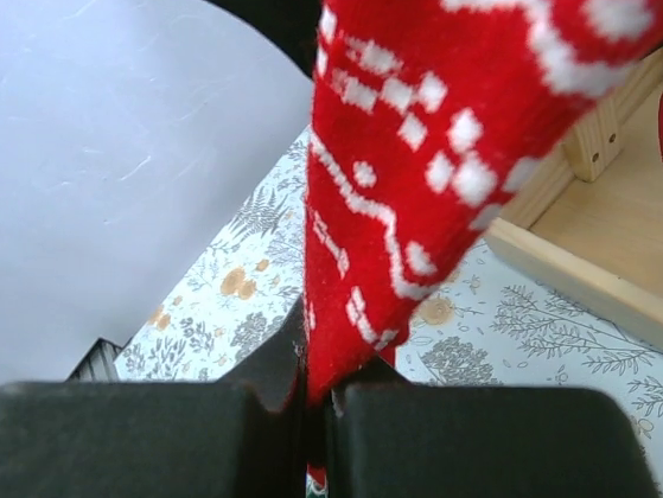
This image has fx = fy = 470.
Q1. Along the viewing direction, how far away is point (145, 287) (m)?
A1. 0.778

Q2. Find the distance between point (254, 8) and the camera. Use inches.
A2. 8.0

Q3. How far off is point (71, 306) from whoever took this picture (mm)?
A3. 724

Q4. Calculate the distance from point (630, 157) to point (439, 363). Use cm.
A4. 24.1

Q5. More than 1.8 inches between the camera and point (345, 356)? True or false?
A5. true

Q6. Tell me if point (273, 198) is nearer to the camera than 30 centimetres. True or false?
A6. false

